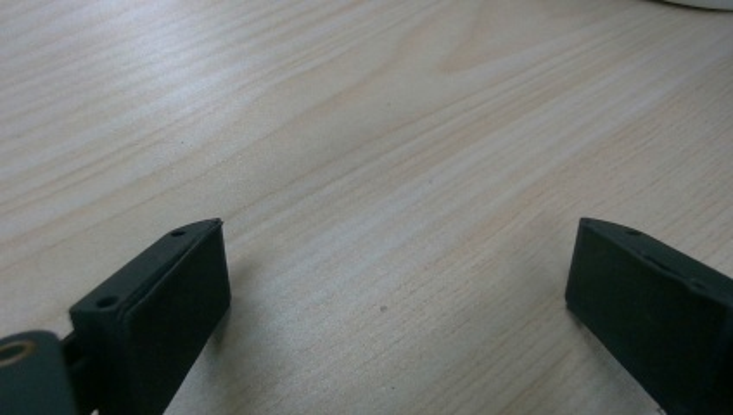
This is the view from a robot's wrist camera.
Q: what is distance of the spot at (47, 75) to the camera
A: ~6 inches
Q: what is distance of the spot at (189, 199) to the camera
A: ~5 inches
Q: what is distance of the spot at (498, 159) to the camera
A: ~5 inches
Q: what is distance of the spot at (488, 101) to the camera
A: ~5 inches
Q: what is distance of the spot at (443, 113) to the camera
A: ~5 inches
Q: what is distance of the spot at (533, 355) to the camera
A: ~4 inches
